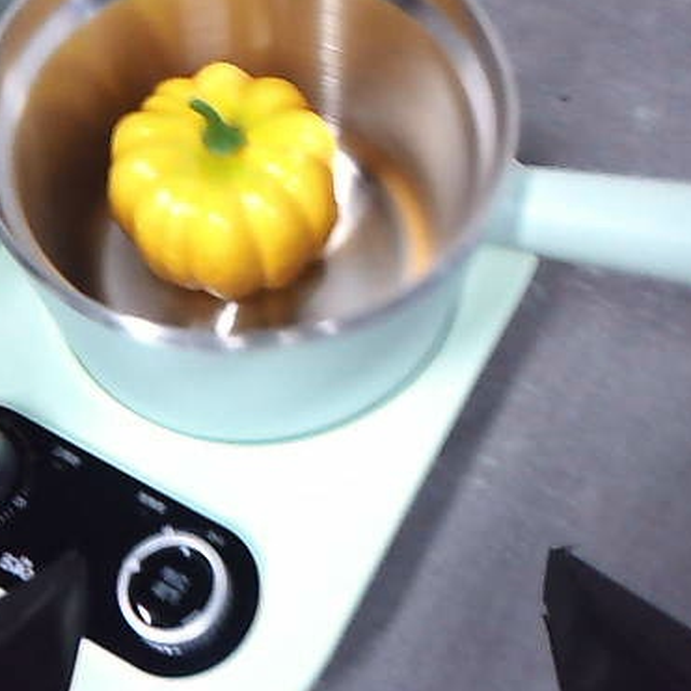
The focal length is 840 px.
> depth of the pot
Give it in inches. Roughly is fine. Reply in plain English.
I'd say 11 inches.
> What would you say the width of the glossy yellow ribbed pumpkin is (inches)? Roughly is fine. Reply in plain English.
3 inches wide.
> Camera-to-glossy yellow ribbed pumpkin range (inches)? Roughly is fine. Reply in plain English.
11 inches or so.
